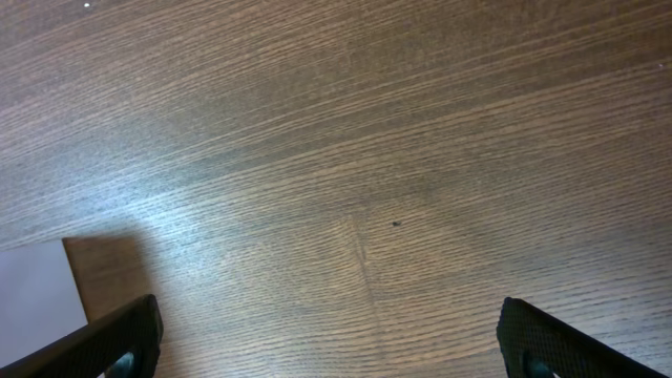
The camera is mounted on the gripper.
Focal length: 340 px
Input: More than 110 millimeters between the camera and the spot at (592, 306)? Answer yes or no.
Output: yes
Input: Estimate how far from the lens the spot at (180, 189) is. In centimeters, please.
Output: 22.8 centimeters
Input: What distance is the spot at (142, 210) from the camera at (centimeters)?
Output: 23.4 centimeters
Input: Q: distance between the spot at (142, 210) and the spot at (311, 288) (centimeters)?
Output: 12.8 centimeters
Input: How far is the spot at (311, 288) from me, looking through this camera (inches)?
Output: 8.5 inches
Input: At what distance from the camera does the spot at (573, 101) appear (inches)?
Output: 7.4 inches
